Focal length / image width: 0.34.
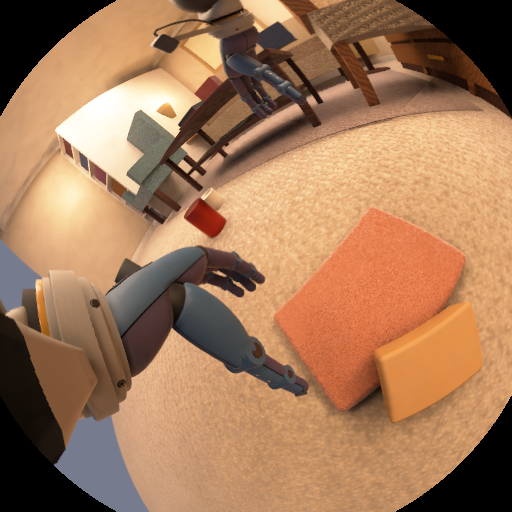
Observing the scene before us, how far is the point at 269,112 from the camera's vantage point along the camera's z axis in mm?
264

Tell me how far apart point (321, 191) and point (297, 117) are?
1.003 metres

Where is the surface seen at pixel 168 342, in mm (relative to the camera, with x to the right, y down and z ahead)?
(-330, 327, 551)

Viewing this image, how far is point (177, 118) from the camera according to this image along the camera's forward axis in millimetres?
2114

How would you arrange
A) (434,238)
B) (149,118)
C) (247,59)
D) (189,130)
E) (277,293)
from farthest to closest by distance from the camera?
1. (149,118)
2. (189,130)
3. (277,293)
4. (434,238)
5. (247,59)

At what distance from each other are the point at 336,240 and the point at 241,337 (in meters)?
0.308

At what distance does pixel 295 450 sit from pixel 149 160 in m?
2.144

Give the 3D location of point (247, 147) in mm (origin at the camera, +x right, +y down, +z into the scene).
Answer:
(-72, -916, 1287)

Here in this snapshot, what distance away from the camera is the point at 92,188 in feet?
5.820

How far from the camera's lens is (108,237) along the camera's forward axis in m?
2.035

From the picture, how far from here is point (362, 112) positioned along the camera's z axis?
497 mm

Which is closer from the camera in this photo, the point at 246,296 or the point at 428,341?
the point at 428,341

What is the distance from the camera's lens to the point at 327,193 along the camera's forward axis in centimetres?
41.7

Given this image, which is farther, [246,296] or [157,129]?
[157,129]

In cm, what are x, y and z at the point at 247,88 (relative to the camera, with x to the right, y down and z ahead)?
(-1.6, -31.3, 22.2)

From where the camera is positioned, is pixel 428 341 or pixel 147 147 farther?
pixel 147 147

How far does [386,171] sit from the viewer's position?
1.032 ft

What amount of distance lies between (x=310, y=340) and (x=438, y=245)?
0.255 metres

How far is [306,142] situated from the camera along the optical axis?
2.114 feet

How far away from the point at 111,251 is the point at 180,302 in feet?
9.733

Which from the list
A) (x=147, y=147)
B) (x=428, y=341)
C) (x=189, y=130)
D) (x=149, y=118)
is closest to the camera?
(x=428, y=341)

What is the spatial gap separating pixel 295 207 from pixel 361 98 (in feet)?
2.986

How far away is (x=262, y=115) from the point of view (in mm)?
265
